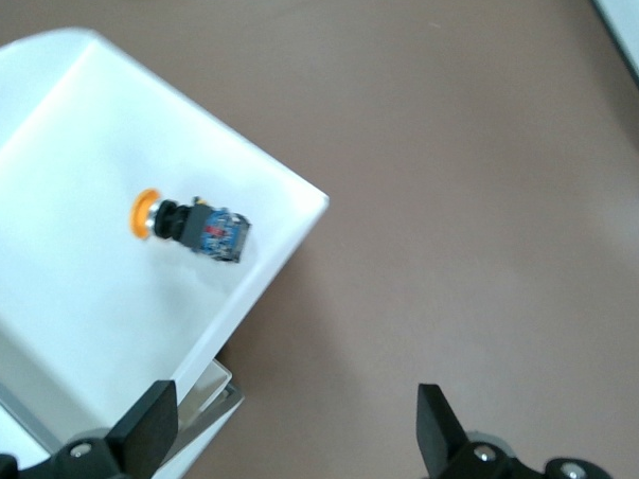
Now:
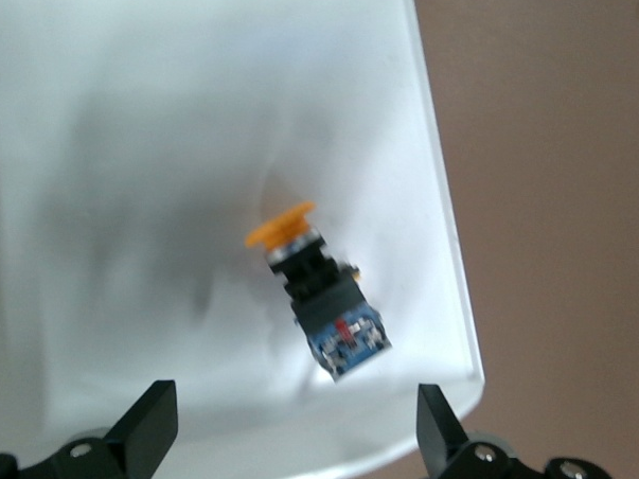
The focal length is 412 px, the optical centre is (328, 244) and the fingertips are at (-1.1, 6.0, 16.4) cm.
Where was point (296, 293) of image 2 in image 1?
[174, 235]
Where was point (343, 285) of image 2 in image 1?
[194, 210]
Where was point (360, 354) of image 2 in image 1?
[231, 233]
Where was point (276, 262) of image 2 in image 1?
[152, 228]
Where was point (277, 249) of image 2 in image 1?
[147, 221]
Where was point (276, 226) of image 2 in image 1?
[135, 209]
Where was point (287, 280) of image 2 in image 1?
[163, 233]
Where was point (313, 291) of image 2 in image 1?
[181, 227]
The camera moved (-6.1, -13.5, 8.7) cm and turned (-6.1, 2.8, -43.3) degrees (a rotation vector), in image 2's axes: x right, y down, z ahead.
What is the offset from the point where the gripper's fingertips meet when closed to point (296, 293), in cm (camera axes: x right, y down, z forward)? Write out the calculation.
Same point in image 1: (174, 235)
Lens distortion: small
With the camera's turn undone = (174, 235) rotated by (6.1, -2.8, 43.3) degrees = (215, 79)
Parallax in y = 79 − 293 = -214 px
Pixels from centre = 79 − 244 = -165 px
Depth = (focal length × move down − pixels from centre × move ahead) ÷ parallax = (412 × (-13.5) − (-165) × 8.7) ÷ (-214) = (-5562 − (-1435.5)) ÷ (-214) = -4126.5 ÷ (-214) = 19.3 cm
Right of the camera = (x − centre x) × depth ÷ focal length = (296 − 328) × 19.3 ÷ 412 = -1.5 cm
Down from the camera = (y − centre y) × depth ÷ focal length = (293 − 244) × 19.3 ÷ 412 = 2.3 cm
Offset = (right, down, depth) − fingertips = (-1.5, 2.3, 19.3) − (-1.1, 6.0, 16.4) = (-0.4, -3.7, 2.9) cm
Would the fingertips close on that exact spot? no
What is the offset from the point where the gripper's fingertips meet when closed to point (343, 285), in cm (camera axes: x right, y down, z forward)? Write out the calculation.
Same point in image 1: (194, 210)
Lens distortion: small
With the camera's turn undone = (194, 210) rotated by (6.1, -2.8, 43.3) degrees = (248, 74)
Parallax in y = 74 − 285 = -211 px
Pixels from centre = 74 − 244 = -170 px
Depth = (focal length × move down − pixels from centre × move ahead) ÷ parallax = (412 × (-13.5) − (-170) × 8.7) ÷ (-211) = (-5562 − (-1479)) ÷ (-211) = -4083 ÷ (-211) = 19.4 cm
Right of the camera = (x − centre x) × depth ÷ focal length = (343 − 328) × 19.4 ÷ 412 = 0.7 cm
Down from the camera = (y − centre y) × depth ÷ focal length = (285 − 244) × 19.4 ÷ 412 = 1.9 cm
Offset = (right, down, depth) − fingertips = (0.7, 1.9, 19.4) − (-1.1, 6.0, 16.4) = (1.8, -4.1, 3.0) cm
Would the fingertips close on that exact spot? no
